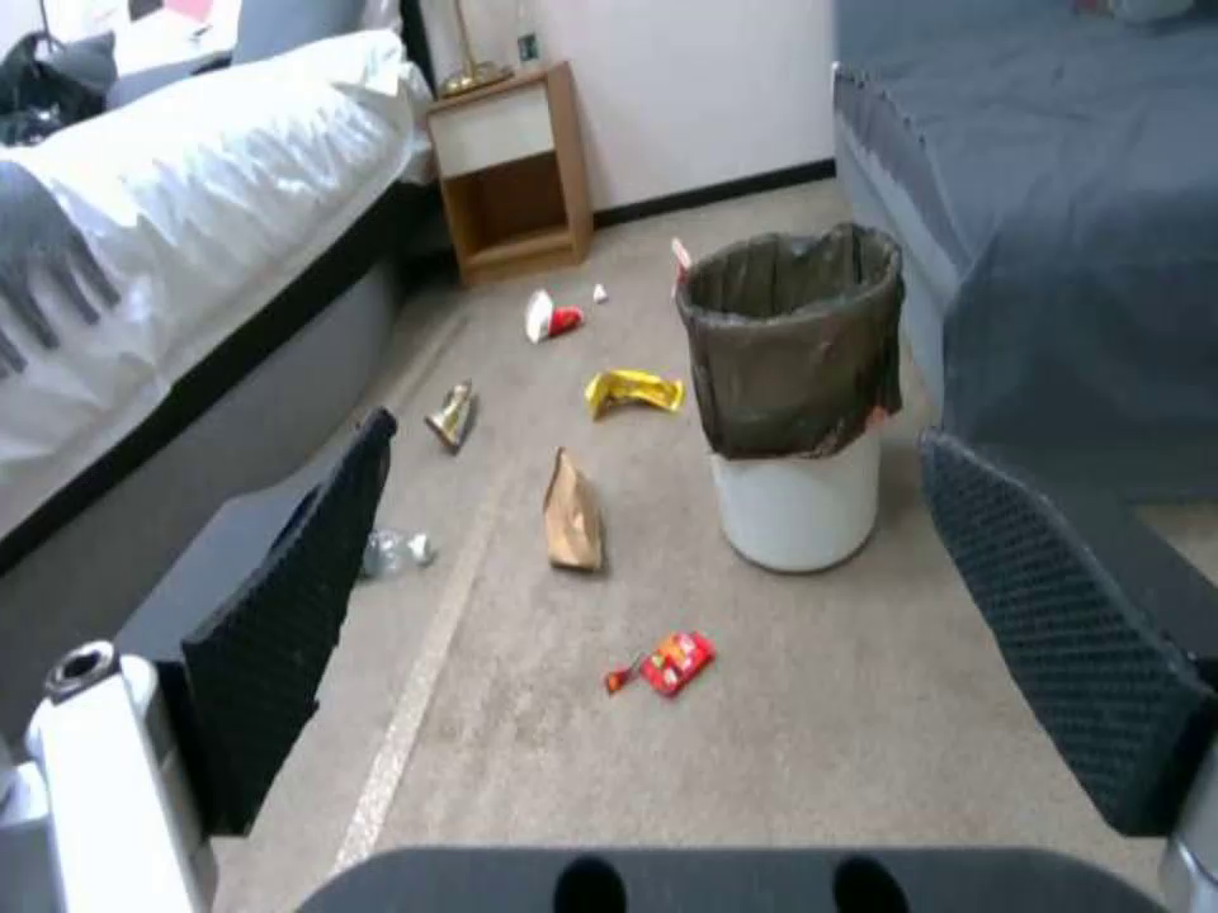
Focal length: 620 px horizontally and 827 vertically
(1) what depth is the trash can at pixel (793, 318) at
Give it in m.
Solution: 0.600 metres from the camera.
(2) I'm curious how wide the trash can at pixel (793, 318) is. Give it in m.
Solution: It measures about 0.212 metres.
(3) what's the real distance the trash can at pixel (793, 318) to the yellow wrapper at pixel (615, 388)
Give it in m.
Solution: It's about 0.559 metres.
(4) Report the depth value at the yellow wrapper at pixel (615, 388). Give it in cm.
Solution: 113.4 centimetres from the camera.
